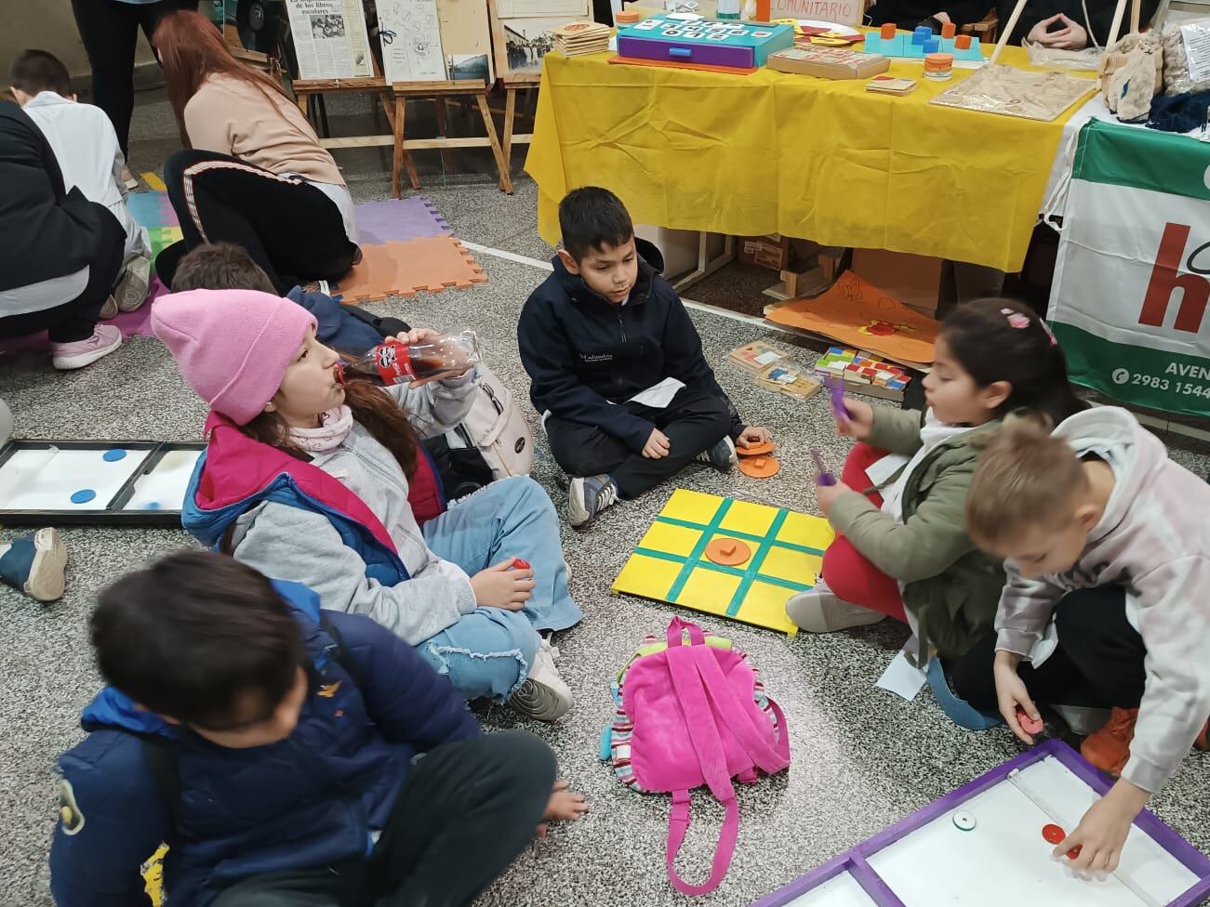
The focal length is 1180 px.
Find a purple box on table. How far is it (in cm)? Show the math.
Position in the image: (703, 41)
Endpoints: (616, 41), (792, 42)
Apparent size = sqrt((792 - 616)^2 + (42 - 41)^2) = 176 px
Physical size: about 41.5 cm
Depth = focal length * physical size / apparent size = 1180 * 41.5 / 176 = 278.2 cm
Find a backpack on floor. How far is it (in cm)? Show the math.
Position in the image: (694, 732)
Endpoints: (677, 618), (711, 891)
Apparent size = sqrt((711 - 677)^2 + (891 - 618)^2) = 275 px
Physical size: about 43.1 cm
Depth = focal length * physical size / apparent size = 1180 * 43.1 / 275 = 184.9 cm
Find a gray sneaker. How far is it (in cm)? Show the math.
Position in the image: (828, 611)
Endpoints: (786, 604), (884, 619)
Apparent size = sqrt((884 - 786)^2 + (619 - 604)^2) = 99 px
Physical size: about 17.2 cm
Depth = focal length * physical size / apparent size = 1180 * 17.2 / 99 = 205.0 cm
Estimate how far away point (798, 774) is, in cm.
184.8
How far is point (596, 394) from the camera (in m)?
2.447
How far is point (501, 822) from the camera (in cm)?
157.5
